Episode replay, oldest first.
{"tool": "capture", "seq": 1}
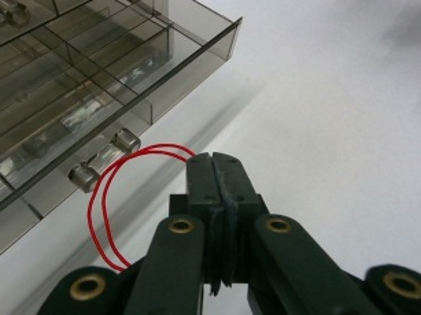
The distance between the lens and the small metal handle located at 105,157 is 13.1 centimetres.
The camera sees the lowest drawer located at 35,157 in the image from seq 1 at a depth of 17.7 centimetres.
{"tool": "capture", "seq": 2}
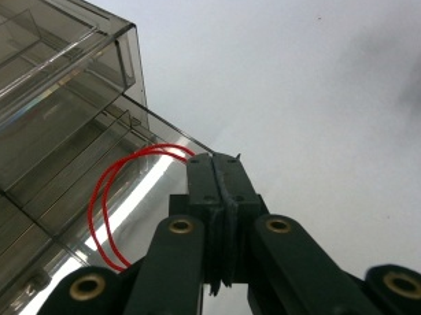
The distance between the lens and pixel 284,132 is 24.2 centimetres.
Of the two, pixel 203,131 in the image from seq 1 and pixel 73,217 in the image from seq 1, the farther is pixel 203,131 in the image from seq 1.
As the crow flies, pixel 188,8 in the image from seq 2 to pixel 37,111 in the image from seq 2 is 27.5 centimetres.
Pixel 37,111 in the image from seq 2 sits 10.5 centimetres from the camera.
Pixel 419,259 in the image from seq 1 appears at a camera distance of 18.2 centimetres.
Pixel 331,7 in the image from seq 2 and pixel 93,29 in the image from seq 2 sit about 31.2 centimetres from each other.
